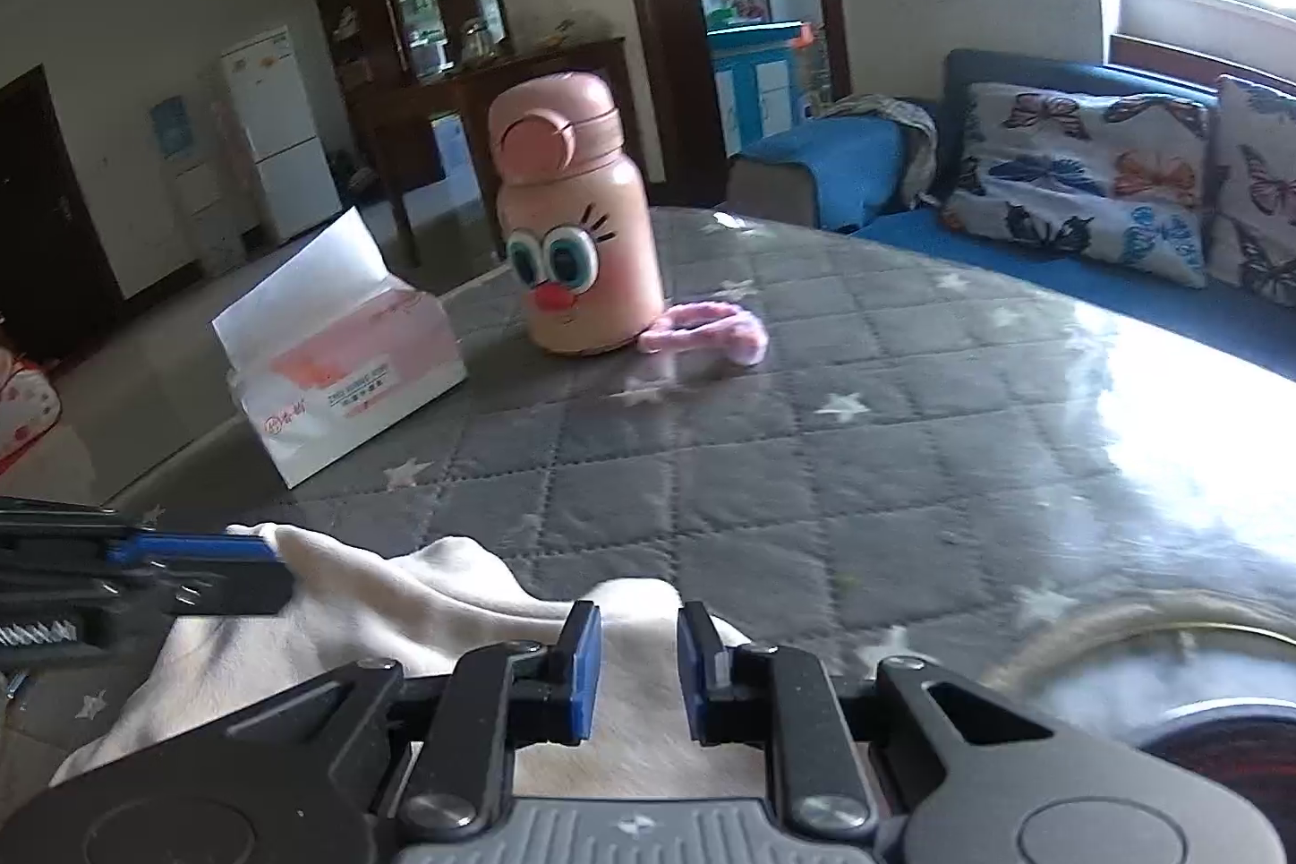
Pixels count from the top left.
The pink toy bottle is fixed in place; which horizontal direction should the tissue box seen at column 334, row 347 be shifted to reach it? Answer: Right
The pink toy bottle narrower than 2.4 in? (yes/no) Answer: No
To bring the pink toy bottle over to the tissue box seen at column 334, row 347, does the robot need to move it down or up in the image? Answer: Down
